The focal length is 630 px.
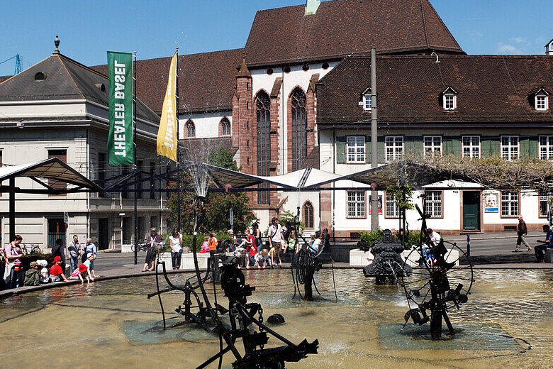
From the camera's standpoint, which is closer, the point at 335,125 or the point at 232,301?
the point at 232,301

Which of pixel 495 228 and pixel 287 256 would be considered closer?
pixel 287 256

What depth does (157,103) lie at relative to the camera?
262ft

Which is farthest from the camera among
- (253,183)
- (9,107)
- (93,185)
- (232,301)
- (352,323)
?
(9,107)

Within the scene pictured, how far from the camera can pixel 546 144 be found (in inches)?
1777

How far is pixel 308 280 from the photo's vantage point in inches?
558

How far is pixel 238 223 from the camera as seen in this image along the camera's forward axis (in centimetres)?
4568

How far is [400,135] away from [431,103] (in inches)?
133

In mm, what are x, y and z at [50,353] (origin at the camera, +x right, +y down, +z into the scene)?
(-3320, 2482, 9457)

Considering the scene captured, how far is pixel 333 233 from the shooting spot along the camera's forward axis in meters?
39.2

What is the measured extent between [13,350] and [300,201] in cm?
4747

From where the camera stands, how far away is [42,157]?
40689 millimetres

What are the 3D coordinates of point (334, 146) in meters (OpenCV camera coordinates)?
(4.29, -2.77, 46.26)

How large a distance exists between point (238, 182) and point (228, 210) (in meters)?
16.5

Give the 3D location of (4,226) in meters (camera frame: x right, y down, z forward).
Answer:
(-17.05, 2.61, 40.59)

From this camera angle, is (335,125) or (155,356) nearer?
(155,356)

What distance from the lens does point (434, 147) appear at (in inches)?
1796

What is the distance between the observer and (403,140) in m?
45.9

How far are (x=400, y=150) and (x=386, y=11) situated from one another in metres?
23.2

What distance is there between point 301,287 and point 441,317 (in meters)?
6.86

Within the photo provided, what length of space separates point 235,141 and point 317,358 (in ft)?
197

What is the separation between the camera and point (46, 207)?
39.8 metres

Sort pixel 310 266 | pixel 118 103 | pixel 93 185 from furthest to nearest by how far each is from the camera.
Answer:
pixel 118 103
pixel 93 185
pixel 310 266
